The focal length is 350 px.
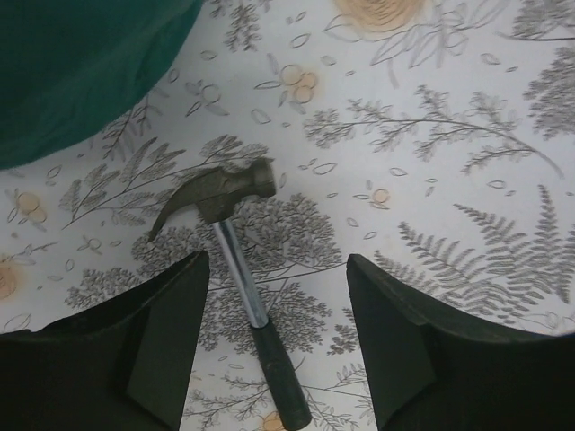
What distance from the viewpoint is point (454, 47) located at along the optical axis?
0.501 feet

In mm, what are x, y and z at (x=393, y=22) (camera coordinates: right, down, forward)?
(49, -84, 149)

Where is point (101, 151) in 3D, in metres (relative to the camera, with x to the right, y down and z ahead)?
(-0.085, -0.032, 0.165)

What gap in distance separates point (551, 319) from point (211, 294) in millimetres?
197

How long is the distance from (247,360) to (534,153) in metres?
0.19

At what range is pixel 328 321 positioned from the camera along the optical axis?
200mm

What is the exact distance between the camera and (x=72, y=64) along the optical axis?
14.6 cm

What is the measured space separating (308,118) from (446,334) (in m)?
0.12

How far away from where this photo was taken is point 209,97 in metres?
0.16

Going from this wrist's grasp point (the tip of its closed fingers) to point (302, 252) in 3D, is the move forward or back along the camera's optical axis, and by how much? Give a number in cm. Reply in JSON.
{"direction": "forward", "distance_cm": 3.6}

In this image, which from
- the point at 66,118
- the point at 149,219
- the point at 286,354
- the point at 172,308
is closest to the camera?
the point at 172,308

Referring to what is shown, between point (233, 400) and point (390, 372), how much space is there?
0.514ft

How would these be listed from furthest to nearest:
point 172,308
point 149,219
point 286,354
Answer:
point 286,354, point 149,219, point 172,308

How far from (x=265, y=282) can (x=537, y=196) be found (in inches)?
5.79

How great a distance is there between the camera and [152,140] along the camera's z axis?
16.4 cm

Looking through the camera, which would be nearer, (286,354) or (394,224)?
(394,224)

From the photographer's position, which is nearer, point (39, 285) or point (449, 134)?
point (449, 134)

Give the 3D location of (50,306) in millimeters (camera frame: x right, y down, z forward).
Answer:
(-127, 49, 193)

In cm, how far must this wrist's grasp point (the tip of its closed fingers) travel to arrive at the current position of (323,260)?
4.5

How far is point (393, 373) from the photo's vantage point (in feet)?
0.30

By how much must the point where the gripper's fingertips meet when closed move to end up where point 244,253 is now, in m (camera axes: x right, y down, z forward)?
(-0.017, 0.000, 0.035)

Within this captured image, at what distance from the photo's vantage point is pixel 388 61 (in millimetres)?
154

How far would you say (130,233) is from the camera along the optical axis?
0.18m

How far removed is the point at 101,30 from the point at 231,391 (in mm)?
202

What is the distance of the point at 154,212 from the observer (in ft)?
0.58

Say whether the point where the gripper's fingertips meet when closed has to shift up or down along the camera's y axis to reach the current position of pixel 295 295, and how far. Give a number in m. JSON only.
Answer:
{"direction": "down", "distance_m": 0.024}

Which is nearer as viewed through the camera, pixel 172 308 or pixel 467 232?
pixel 172 308
